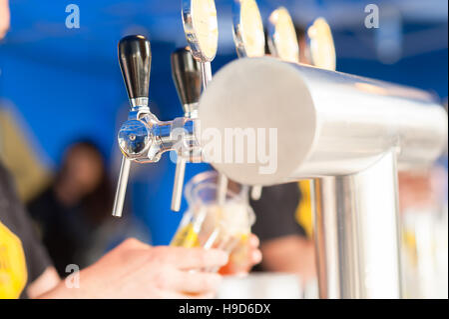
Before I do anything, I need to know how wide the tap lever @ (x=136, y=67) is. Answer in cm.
About 3.4cm
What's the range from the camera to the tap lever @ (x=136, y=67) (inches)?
About 37.7in
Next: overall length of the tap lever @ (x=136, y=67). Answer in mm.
About 82mm
